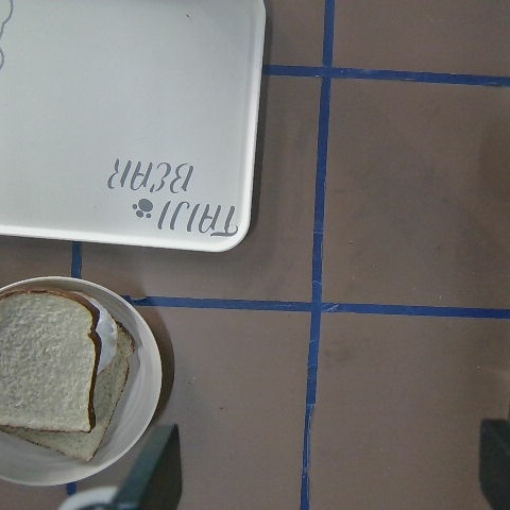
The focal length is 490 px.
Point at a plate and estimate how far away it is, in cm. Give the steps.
Location: (3, 456)
Edge pixels: (54, 277), (54, 483)
Apparent size = 483 - 277 = 206 px
Actual size ≈ 20.6 cm
Distance from the camera = focal length * actual size / apparent size = 490 * 20.6 / 206 = 49.0 cm
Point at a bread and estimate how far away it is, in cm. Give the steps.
Location: (40, 344)
Edge pixels: (31, 428), (43, 289)
Apparent size = sqrt((43 - 31)^2 + (428 - 289)^2) = 140 px
Actual size ≈ 13.4 cm
Distance from the camera = focal length * actual size / apparent size = 490 * 13.4 / 140 = 46.9 cm
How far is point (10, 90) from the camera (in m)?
0.485
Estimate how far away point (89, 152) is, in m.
0.491
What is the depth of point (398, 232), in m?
0.504
